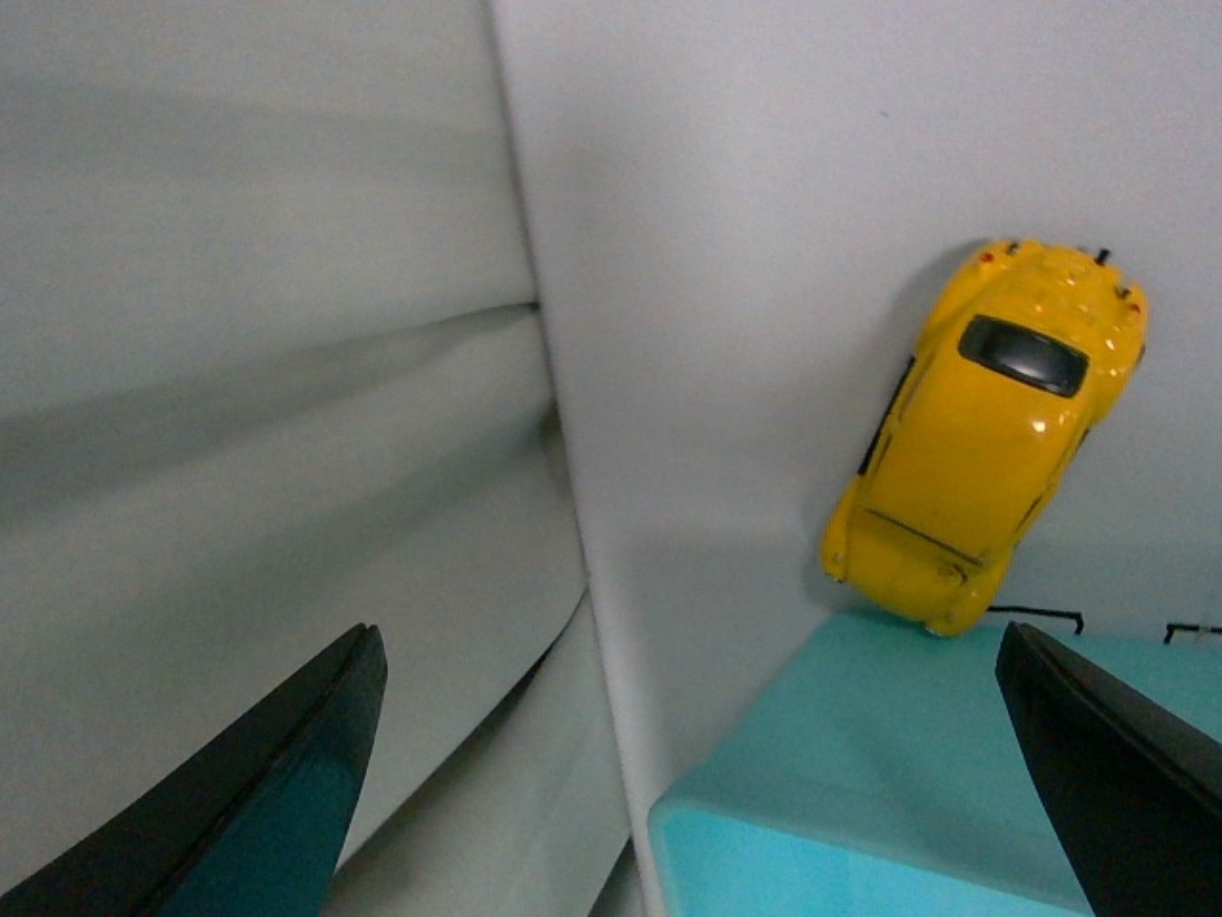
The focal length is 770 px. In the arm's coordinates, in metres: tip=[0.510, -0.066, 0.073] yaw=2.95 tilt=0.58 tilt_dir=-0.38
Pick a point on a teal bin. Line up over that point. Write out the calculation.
Teal bin: at (871, 791)
Where the gripper would land: (889, 407)
Error right in the image: about 0.023 m, after correcting for the viewing angle (in raw pixels, the point is left of the landing spot)
Error up in the image: about -0.059 m
Image right, in the arm's axes = (cos(yaw), sin(yaw)) = (cos(2.95), sin(2.95)) = (-0.982, 0.190)
Image up, in the arm's axes = (-sin(yaw), cos(yaw)) = (-0.190, -0.982)
Move = error right * image right + error up * image up = 0.023 * (-0.982, 0.190) + (-0.059) * (-0.190, -0.982) = (-0.011, 0.062) m
Target = tip + move = (0.510, -0.066) + (-0.011, 0.062) = (0.499, -0.004) m
Length of the move = sqrt((-0.011)^2 + 0.062^2) = 0.063 m
Lined up before the move (within 0.02 m)? 0.063 >= 0.02, so no
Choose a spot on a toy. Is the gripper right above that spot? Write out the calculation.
Toy: at (1028, 348)
Where the gripper would land: (889, 407)
Error right in the image: about 0.027 m
Error up in the image: about 0.019 m
Image right, in the arm's axes = (cos(yaw), sin(yaw)) = (cos(2.95), sin(2.95)) = (-0.982, 0.190)
Image up, in the arm's axes = (-sin(yaw), cos(yaw)) = (-0.190, -0.982)
Move = error right * image right + error up * image up = 0.027 * (-0.982, 0.190) + 0.019 * (-0.190, -0.982) = (-0.030, -0.014) m
Target = tip + move = (0.510, -0.066) + (-0.030, -0.014) = (0.480, -0.080) m
Length of the move = sqrt((-0.030)^2 + (-0.014)^2) = 0.033 m
Lined up (within 0.02 m)? 0.033 >= 0.02, so no
